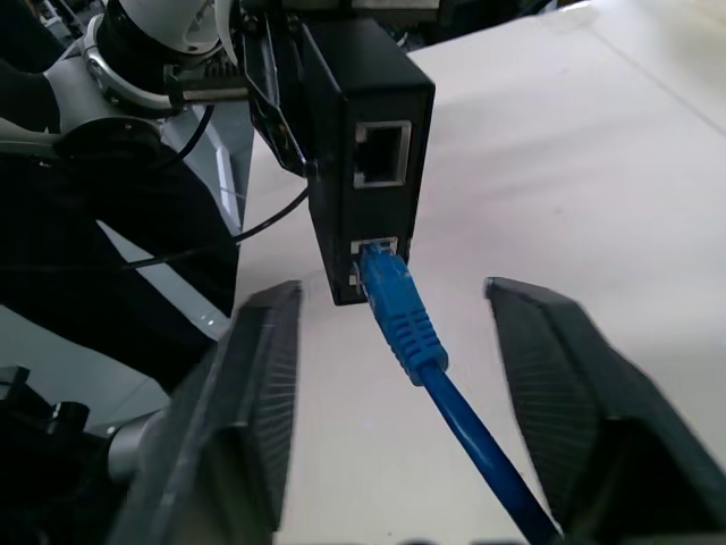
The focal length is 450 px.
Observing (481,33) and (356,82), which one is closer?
(356,82)

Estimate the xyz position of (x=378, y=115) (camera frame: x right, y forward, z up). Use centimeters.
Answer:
(0.5, 9.6, 3.4)

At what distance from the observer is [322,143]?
113 mm

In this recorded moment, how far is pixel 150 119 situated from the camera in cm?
27.0

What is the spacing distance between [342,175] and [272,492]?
6.8cm

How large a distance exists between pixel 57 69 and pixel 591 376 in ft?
1.018

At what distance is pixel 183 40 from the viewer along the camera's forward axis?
0.756 feet

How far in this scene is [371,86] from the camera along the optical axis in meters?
0.093

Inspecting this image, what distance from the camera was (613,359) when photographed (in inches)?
2.57

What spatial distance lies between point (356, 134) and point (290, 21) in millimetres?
49

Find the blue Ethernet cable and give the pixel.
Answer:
(407,329)

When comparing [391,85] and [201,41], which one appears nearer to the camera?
[391,85]

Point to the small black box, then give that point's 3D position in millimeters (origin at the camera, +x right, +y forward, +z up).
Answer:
[360, 160], at (1, 105, 26)

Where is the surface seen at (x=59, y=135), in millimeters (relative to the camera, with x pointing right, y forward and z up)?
(-174, 259, 80)

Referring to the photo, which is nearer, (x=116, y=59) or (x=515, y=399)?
(x=515, y=399)

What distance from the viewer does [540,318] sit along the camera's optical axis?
7.6cm

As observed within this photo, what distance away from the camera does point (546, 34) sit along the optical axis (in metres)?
0.479

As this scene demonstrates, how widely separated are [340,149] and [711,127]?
362mm

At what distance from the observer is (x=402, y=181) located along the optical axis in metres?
0.110
